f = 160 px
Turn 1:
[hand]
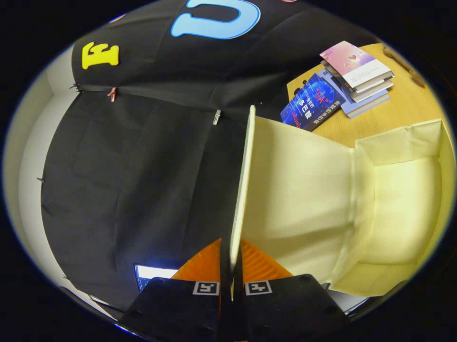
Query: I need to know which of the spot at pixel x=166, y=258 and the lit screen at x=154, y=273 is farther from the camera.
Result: spot at pixel x=166, y=258
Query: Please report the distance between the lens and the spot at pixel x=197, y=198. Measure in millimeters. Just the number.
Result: 780
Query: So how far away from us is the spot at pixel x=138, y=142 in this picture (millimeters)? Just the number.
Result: 717
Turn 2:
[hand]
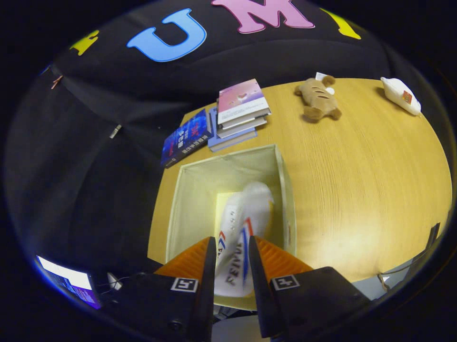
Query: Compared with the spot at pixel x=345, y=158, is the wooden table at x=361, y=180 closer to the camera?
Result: Yes
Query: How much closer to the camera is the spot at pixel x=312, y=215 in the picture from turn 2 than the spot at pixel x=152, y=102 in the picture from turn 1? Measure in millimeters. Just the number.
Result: 476
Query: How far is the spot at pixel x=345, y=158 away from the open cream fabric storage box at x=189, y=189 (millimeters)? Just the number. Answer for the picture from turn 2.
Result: 374
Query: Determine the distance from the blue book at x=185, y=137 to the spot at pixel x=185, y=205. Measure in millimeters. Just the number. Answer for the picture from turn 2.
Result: 373
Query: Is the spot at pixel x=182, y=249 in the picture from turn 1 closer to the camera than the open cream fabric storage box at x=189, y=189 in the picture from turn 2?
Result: No
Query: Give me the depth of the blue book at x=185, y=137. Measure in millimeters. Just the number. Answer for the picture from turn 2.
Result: 559
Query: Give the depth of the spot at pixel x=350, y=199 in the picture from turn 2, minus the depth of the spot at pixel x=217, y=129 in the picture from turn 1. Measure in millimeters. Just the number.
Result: -612
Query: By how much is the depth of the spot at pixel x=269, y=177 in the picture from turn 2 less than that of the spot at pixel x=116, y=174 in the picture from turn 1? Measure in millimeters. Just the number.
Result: 346
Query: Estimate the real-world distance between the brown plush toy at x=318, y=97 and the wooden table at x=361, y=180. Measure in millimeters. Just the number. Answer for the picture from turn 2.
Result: 299
